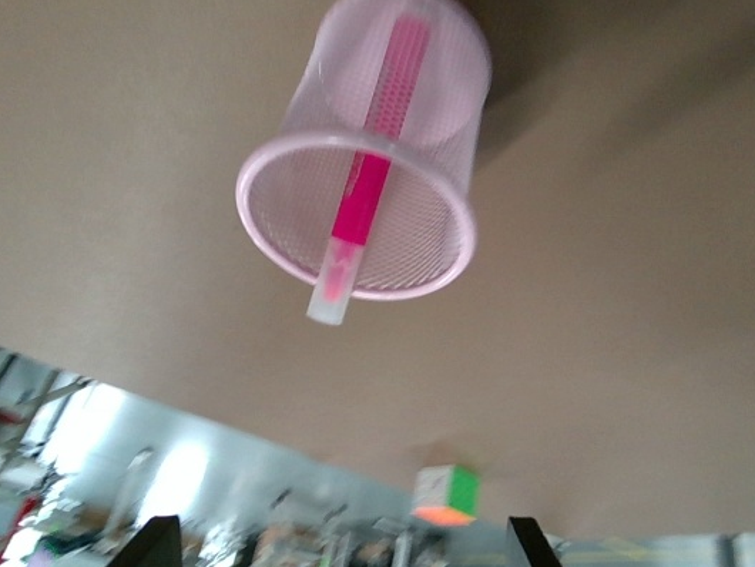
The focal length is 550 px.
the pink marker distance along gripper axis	4 cm.
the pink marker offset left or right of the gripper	2 cm right.
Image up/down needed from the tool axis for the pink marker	Up.
